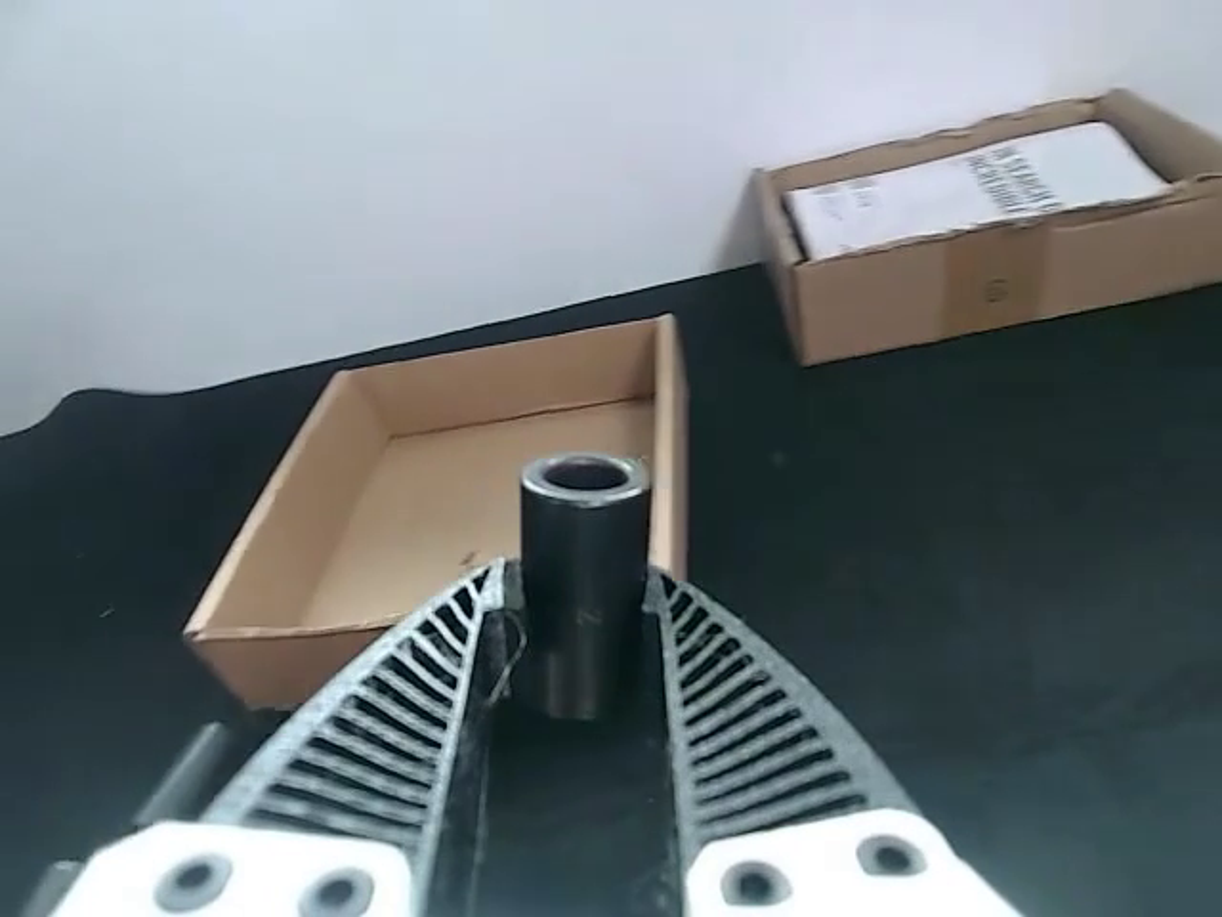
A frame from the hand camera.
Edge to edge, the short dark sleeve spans 2 cm.
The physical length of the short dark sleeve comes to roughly 4 cm.
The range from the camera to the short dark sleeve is 12 cm.
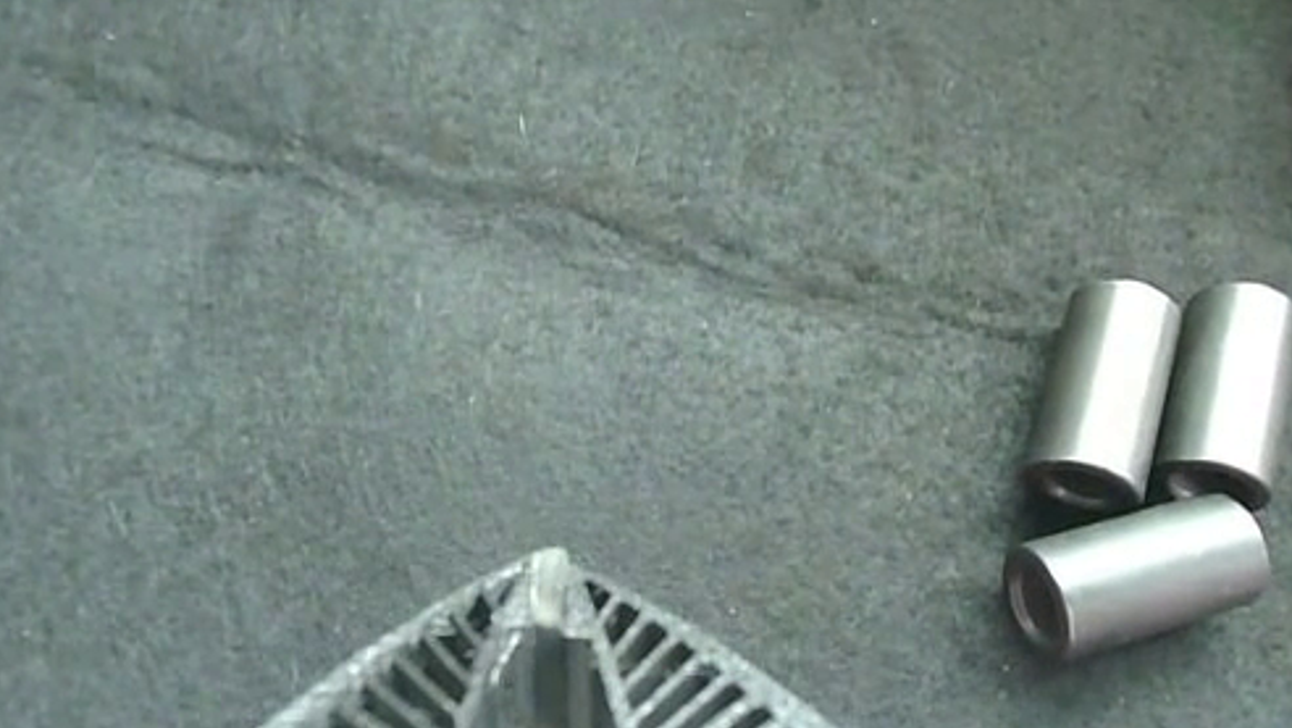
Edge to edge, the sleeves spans 2 cm.
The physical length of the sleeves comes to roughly 4 cm.
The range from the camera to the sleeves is 17 cm.
